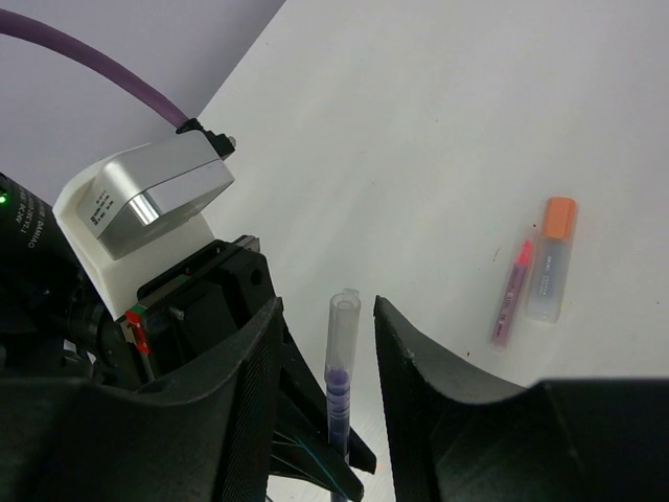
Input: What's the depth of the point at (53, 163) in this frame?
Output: 58.4 cm
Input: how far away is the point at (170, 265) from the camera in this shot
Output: 18.0 cm
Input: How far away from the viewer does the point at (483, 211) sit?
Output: 41.0 cm
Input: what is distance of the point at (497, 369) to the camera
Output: 34.6 cm
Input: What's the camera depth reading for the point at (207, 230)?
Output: 19.3 cm
